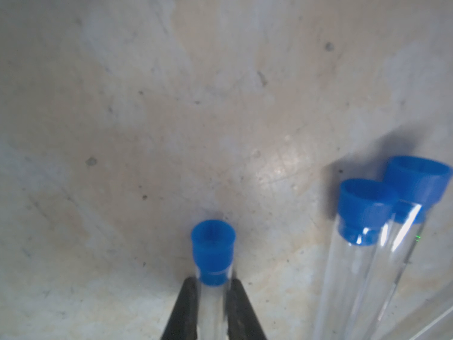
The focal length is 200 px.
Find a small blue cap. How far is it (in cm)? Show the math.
Position in the image: (368, 199)
Endpoints: (361, 245), (371, 180)
Size in the image = √((371 - 361)² + (245 - 180)²) = 66 px
Real size ≈ 2.1 cm
Distance from the camera = focal length · real size / size in the image = 200 · 2.1 / 66 = 6.4 cm
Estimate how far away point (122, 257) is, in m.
0.076
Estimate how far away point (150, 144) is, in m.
0.061
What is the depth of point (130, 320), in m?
0.091
